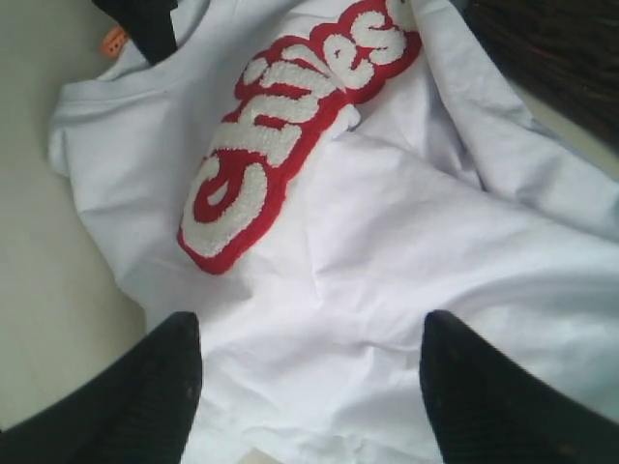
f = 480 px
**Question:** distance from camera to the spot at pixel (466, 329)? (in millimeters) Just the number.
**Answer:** 104

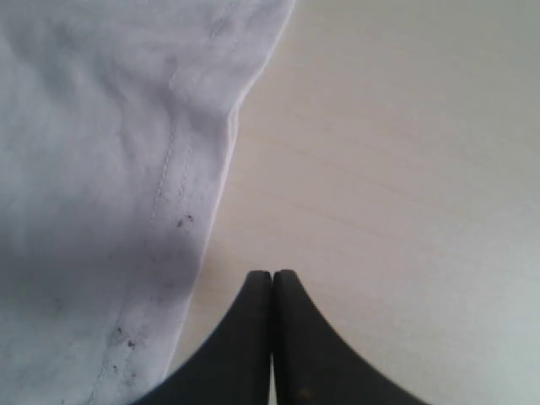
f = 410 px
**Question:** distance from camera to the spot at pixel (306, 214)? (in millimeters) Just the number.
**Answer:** 144

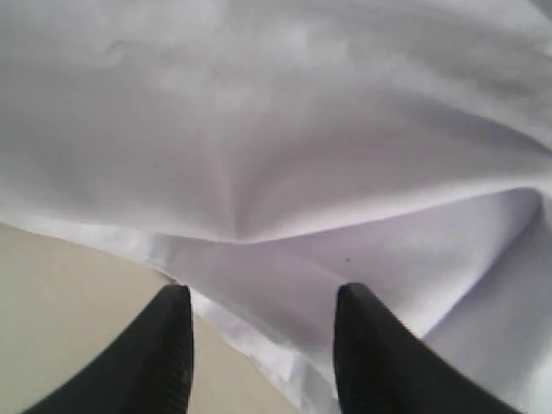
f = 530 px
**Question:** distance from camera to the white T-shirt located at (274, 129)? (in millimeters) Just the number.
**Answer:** 193

